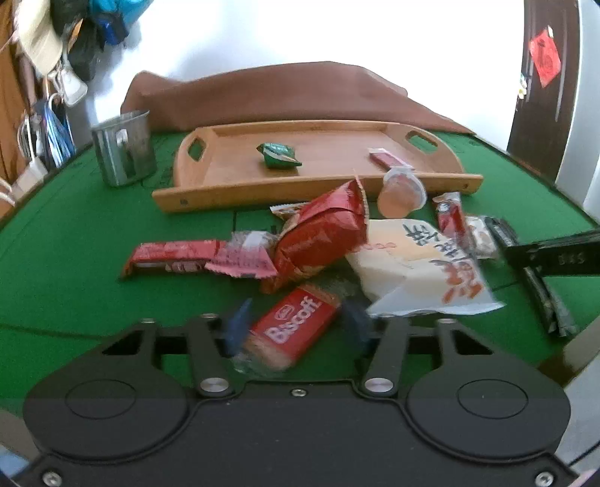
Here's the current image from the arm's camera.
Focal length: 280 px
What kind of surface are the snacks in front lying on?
They are lying on a green tabletop or table covering.

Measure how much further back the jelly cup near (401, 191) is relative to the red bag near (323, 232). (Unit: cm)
roughly 7.8cm

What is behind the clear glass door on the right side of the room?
The door on the right isn't clear glass; it is dark brown and looks solid.

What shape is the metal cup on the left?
It is roughly cylindrical with an open top.

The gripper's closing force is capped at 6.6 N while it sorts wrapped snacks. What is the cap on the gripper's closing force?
6.6 N

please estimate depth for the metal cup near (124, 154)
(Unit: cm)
roughly 29.4cm

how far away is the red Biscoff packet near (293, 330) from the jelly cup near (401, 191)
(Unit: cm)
roughly 16.6cm

